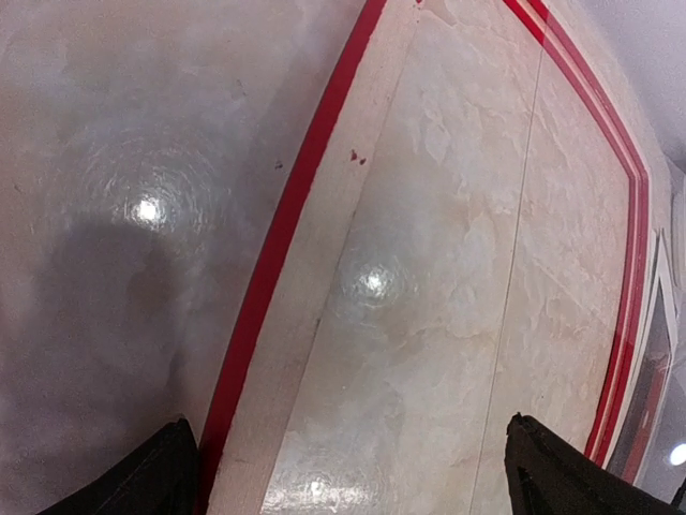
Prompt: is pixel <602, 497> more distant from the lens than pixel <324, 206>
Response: no

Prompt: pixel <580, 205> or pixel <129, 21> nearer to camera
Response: pixel <129, 21>

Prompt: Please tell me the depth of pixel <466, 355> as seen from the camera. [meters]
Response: 0.159

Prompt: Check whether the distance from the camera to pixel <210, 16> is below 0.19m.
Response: yes

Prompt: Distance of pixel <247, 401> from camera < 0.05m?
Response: no

